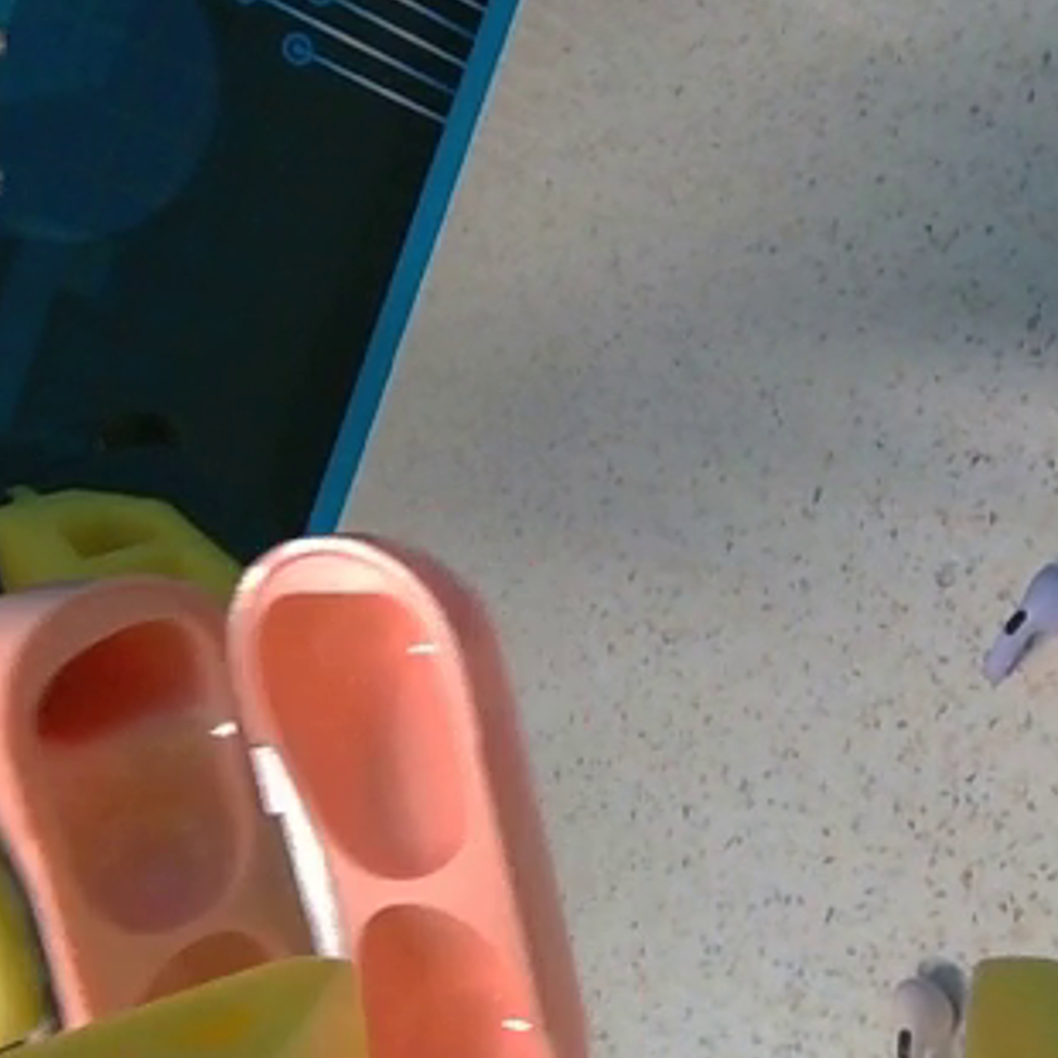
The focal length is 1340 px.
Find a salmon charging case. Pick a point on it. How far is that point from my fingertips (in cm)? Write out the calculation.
Where the fingertips would meet: at (662, 1022), depth: about 9.3 cm
Salmon charging case: at (104, 715), depth: about 12.0 cm
Forward = object depth - fingertip depth = 12.0 - 9.3 = 2.7 cm
Right of the fingertips: about -5.0 cm
Down from the fingertips: about -1.7 cm
Distance = sqrt(forward^2 + right^2 + down^2) = sqrt(2.7^2 + (-5.0)^2 + (-1.7)^2) = 5.9 cm
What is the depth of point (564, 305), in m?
0.588
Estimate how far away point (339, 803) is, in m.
0.118
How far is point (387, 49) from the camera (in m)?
0.797
